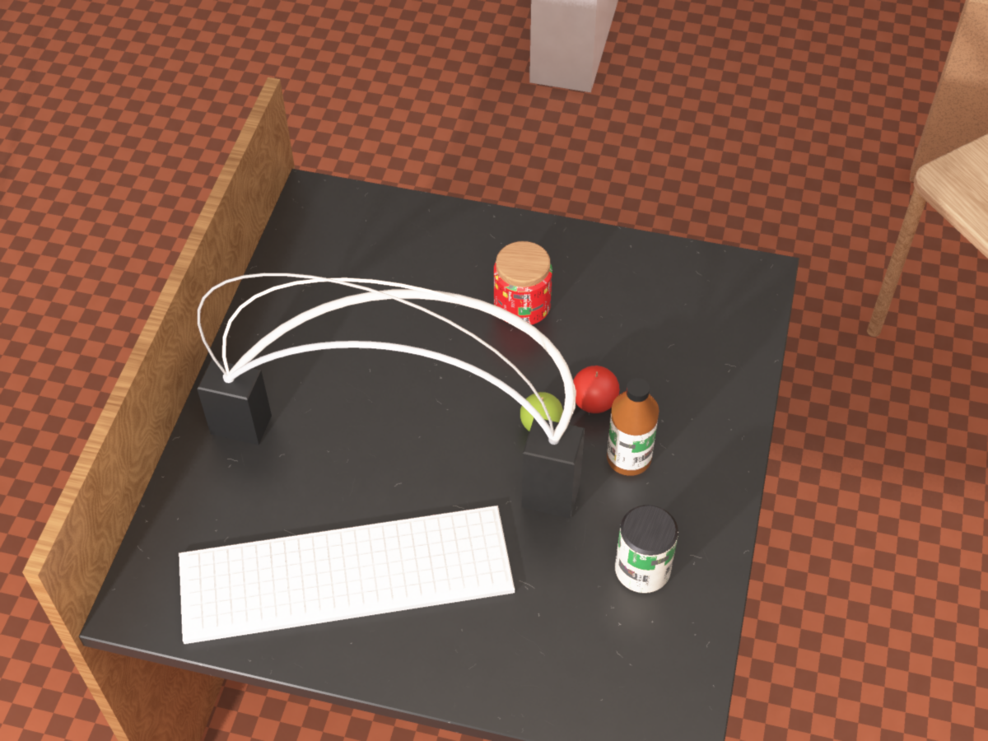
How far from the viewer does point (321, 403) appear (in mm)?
2066

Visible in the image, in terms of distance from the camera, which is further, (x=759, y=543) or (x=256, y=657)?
(x=759, y=543)

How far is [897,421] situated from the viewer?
2.843m

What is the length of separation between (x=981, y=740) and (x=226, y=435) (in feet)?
4.604

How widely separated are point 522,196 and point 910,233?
896 millimetres

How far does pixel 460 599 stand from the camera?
1870 millimetres

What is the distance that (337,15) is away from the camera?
141.27 inches

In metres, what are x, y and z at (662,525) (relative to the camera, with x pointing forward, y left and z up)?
(1.815, -0.215, -0.198)

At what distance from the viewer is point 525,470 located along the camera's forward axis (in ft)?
6.167

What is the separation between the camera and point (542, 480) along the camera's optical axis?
6.193 ft

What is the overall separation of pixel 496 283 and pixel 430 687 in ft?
2.013

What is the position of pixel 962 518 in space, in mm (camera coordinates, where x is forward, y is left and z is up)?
(2710, -893, -282)

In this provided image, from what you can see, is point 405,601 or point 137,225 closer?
point 405,601

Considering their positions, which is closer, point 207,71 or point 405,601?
point 405,601

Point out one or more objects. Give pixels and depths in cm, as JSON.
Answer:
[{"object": "bottle", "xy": [632, 429], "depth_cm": 189.8}, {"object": "keyboard", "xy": [342, 574], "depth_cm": 188.1}]

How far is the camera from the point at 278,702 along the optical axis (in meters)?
2.496

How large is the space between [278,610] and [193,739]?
2.245ft

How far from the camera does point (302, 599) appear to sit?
1859mm
